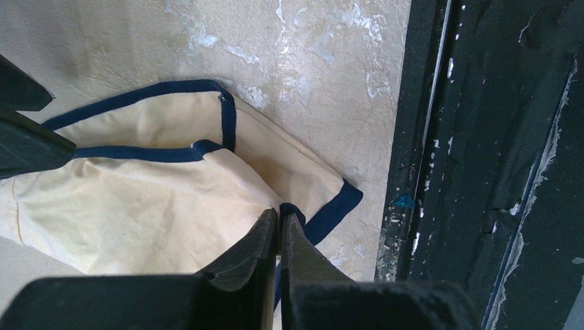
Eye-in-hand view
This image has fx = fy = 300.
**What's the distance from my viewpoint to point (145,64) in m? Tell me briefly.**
About 0.178 m.

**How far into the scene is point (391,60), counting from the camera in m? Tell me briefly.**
Point (391,60) sits about 0.167 m away.

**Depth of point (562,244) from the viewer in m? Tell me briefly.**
Depth: 0.186 m.

